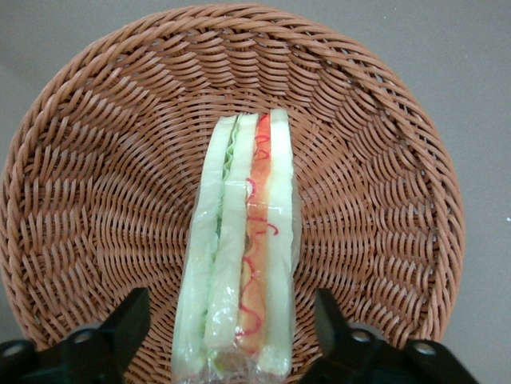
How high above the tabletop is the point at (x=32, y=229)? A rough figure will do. Around 44 mm.
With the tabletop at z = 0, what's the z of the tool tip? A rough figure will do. Around 86 mm.
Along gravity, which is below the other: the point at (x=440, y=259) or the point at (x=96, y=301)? The point at (x=96, y=301).
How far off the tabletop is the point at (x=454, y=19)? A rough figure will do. Around 0 mm.
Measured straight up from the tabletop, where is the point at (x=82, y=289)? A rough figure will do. Around 23 mm.
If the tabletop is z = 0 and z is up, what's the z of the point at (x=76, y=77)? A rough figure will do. Around 57 mm.
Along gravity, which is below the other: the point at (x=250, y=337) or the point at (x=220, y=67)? The point at (x=220, y=67).
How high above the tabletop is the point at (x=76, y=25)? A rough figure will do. Around 0 mm.
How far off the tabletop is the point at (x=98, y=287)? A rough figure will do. Around 16 mm.
